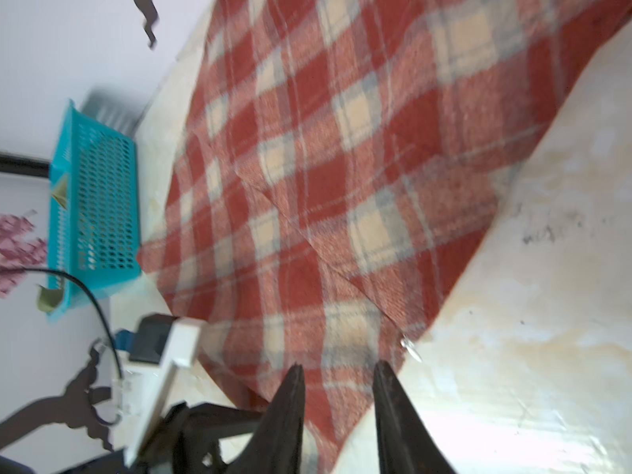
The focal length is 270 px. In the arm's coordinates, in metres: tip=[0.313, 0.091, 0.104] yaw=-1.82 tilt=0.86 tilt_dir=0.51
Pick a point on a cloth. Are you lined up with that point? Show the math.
Cloth: pixel (318, 184)
Going straight down, the gripper lands at: (436, 331)
Gap right in the picture ≈ -0.099 m
Gap up in the picture ≈ 0.105 m
Picture right, in the arm's axes = (cos(yaw), sin(yaw)) = (cos(-1.82), sin(-1.82)) = (-0.247, -0.969)
Picture up, in the arm's axes = (-sin(yaw), cos(yaw)) = (0.969, -0.247)
Move = gap right × picture right + gap up × picture up = -0.099 × (-0.247, -0.969) + 0.105 × (0.969, -0.247) = (0.126, 0.070) m
New position = tip + move = (0.313, 0.091) + (0.126, 0.070) = (0.439, 0.161) m
Length of the move = √(0.126² + 0.070²) = 0.144 m
Lined up (within 0.02 m)? 0.144 ≥ 0.02, so no
